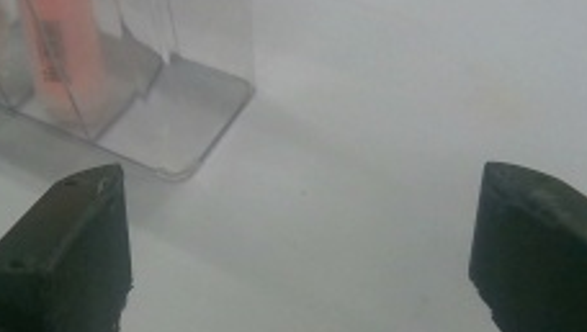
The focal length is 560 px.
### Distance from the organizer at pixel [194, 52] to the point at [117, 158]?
5.8 centimeters.

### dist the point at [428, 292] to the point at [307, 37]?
13.1 centimeters.

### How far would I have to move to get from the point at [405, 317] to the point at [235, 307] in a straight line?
5.3 centimeters.

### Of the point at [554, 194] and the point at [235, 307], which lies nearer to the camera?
The point at [554, 194].

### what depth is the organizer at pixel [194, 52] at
18.0 centimeters.

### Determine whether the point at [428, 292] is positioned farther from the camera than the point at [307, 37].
Nope.

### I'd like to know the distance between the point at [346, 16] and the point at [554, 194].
19.5 centimeters.

